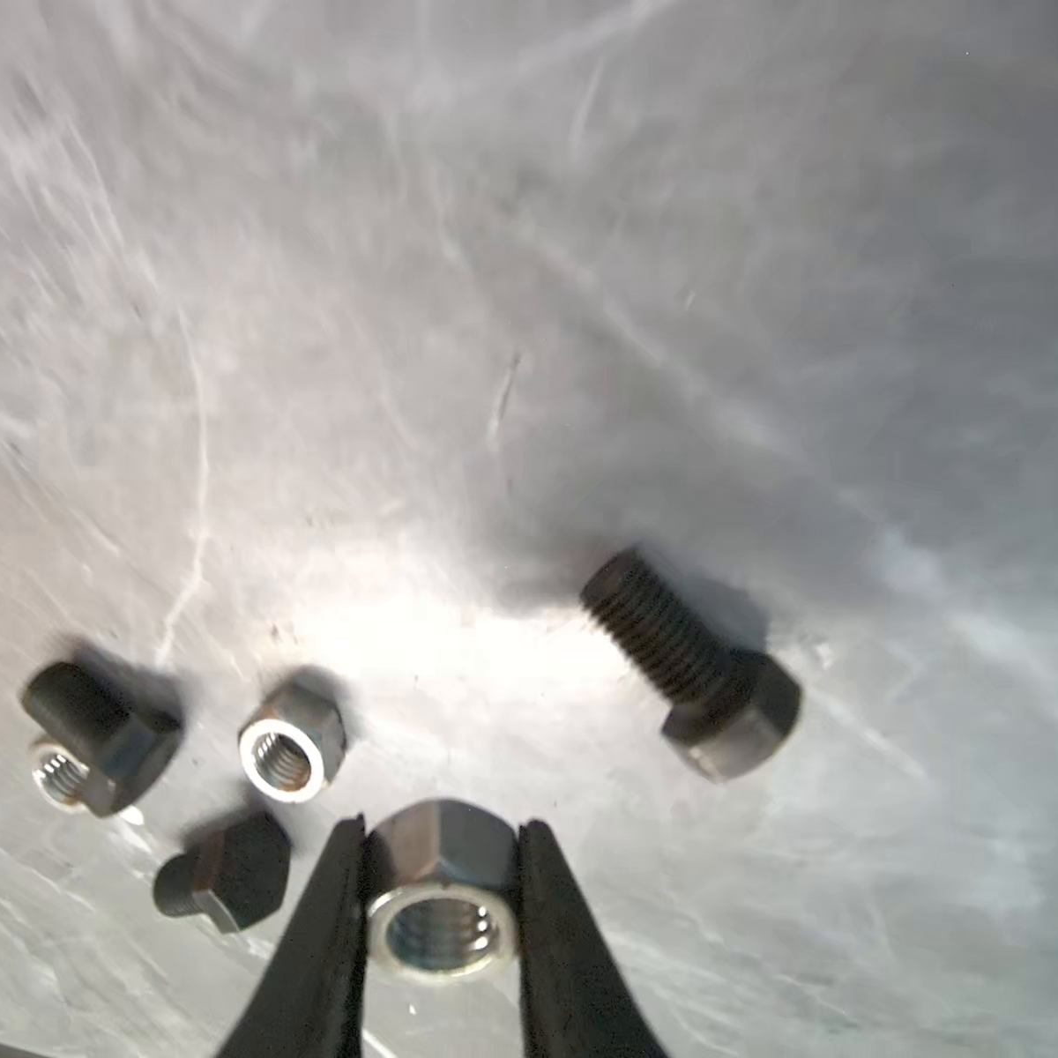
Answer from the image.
Out of the black bolt @ (729, 692) and the small silver nut @ (294, 733), the one further from the camera is the small silver nut.
Measured across, the small silver nut @ (294, 733) comes to 1.0 inches.
The distance separating the small silver nut @ (294, 733) and the black bolt @ (729, 692) is roughly 3.8 inches.
